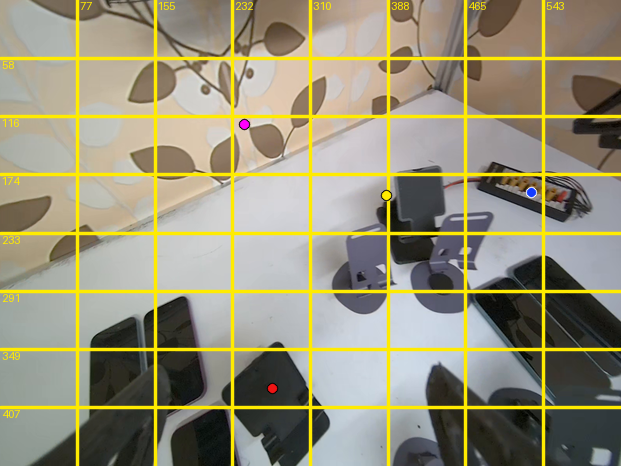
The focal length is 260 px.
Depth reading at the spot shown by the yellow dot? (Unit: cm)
Estimated at 52 cm.

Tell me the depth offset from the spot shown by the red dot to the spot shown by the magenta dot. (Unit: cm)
My estimate is 29 cm.

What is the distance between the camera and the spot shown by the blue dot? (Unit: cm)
About 48 cm from the camera.

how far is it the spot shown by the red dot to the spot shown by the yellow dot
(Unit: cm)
The distance is about 39 cm.

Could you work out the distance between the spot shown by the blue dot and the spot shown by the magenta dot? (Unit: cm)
About 55 cm.

